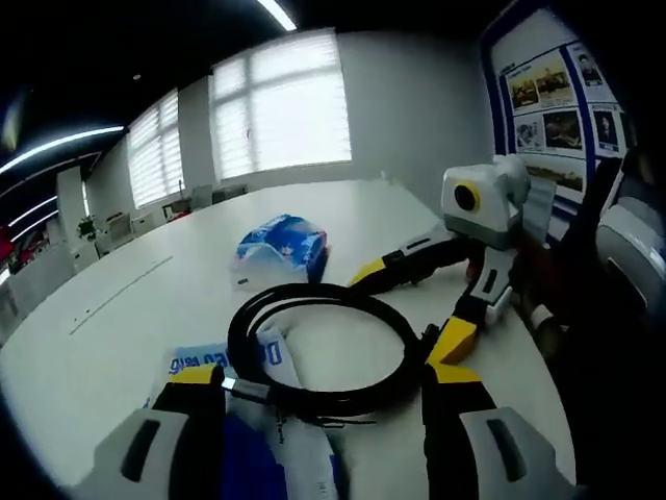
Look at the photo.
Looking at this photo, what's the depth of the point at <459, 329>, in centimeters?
12.0 cm
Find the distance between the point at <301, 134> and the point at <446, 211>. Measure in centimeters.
231.1 cm
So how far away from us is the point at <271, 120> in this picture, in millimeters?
2012 mm
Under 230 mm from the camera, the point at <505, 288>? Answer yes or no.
Yes
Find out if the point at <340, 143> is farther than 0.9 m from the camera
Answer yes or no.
Yes
